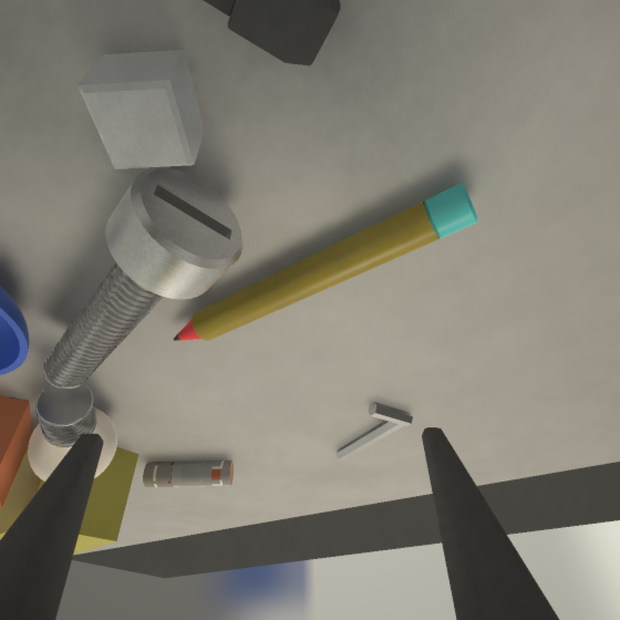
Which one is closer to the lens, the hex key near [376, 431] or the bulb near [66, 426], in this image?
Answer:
Should be the bulb.
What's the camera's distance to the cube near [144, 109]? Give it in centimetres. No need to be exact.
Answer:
10 centimetres.
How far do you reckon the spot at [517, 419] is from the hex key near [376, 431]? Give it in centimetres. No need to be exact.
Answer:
Somewhere around 9 centimetres.
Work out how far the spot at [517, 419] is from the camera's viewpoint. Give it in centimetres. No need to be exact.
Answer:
28 centimetres from the camera.
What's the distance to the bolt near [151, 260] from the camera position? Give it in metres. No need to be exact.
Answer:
0.12 metres or so.
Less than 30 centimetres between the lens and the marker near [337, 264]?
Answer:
Yes.
